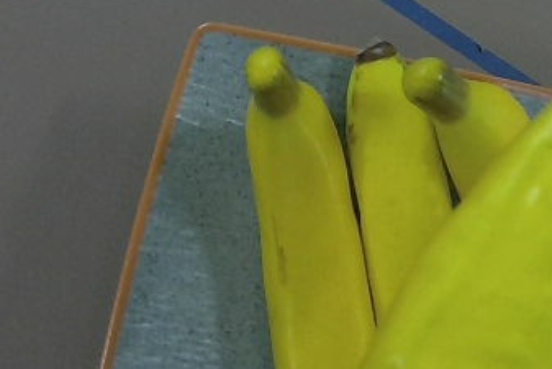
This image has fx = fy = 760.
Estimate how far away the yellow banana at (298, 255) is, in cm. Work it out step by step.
Actual span ≈ 3.3 cm
Edge pixels: (262, 260), (358, 248)
Span in pixels = √((358 − 262)² + (260 − 248)²) = 97 px
Distance = focal length × actual span ÷ span in pixels = 760 × 3.3 ÷ 97 = 25.9 cm
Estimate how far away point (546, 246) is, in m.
0.150
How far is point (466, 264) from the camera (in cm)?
15.4
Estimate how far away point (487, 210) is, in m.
0.157
